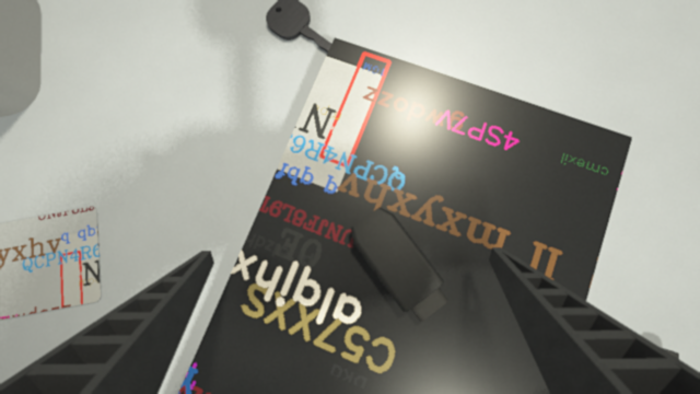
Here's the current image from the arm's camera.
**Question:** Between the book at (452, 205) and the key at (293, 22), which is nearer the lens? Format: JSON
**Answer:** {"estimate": "book"}

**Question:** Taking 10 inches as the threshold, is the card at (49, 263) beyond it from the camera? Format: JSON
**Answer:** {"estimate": false}

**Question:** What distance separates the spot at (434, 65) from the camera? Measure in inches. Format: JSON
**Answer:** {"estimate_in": 7.1}

